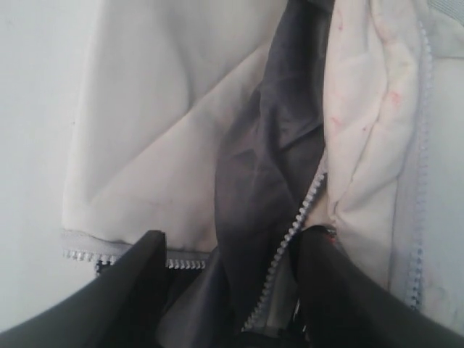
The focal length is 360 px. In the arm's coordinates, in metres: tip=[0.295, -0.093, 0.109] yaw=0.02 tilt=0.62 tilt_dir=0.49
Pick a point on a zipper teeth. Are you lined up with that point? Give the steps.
Zipper teeth: pixel (297, 226)
Spot straight below the gripper: (169, 215)
Gap right in the image ≈ 0.038 m
Gap up in the image ≈ 0.000 m
Image right, in the arm's axes = (cos(yaw), sin(yaw)) = (cos(0.02), sin(0.02)) = (1.000, 0.020)
Image up, in the arm's axes = (-sin(yaw), cos(yaw)) = (-0.020, 1.000)
Move = gap right × image right + gap up × image up = 0.038 × (1.000, 0.020) + 0.000 × (-0.020, 1.000) = (0.038, 0.001) m
New position = tip + move = (0.295, -0.093) + (0.038, 0.001) = (0.333, -0.092) m
Distance to move = √(0.038² + 0.001²) = 0.038 m
Lined up (within 0.02 m)? 0.038 ≥ 0.02, so no
